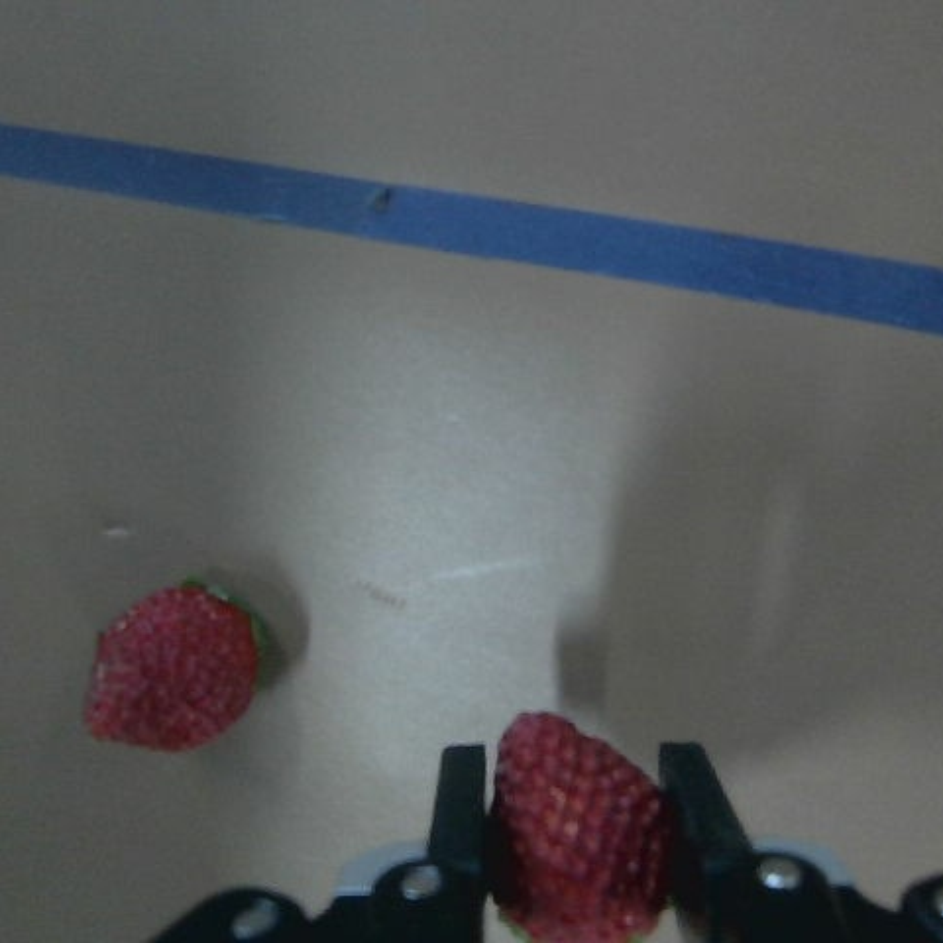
I need the distance from the fingertips to the strawberry located at column 580, row 814. [centimeters] 3.2cm
